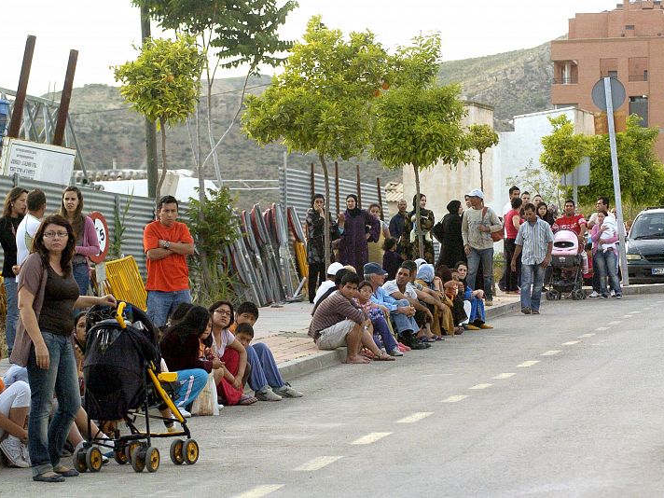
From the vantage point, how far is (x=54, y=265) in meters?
9.02

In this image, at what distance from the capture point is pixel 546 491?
303 inches

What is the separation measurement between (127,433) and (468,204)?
47.2 ft

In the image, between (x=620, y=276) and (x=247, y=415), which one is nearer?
(x=247, y=415)

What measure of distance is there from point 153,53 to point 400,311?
513 cm

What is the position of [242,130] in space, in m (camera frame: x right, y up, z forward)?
(-1.36, 1.81, 21.17)

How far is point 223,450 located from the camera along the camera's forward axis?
10.1 m

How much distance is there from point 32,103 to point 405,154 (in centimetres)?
784

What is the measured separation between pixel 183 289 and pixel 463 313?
20.5 feet

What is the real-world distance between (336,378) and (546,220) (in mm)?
14424

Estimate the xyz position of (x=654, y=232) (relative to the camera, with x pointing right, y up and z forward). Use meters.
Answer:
(7.54, 0.38, 32.43)

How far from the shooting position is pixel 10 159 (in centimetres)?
2120

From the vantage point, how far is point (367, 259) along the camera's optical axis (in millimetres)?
24370

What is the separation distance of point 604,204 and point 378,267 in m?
12.7

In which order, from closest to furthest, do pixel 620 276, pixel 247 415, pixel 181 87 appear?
pixel 247 415 → pixel 181 87 → pixel 620 276

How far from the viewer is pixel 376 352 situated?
16746mm

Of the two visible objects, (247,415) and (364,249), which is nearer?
(247,415)

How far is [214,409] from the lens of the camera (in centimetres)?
1226

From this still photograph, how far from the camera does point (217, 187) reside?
3819 centimetres

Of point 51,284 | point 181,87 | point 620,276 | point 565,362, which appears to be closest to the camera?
point 51,284

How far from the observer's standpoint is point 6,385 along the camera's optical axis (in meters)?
10.1

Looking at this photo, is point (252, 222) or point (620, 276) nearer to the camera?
point (252, 222)

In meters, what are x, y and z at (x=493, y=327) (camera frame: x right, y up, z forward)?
(2.51, -1.22, 21.52)
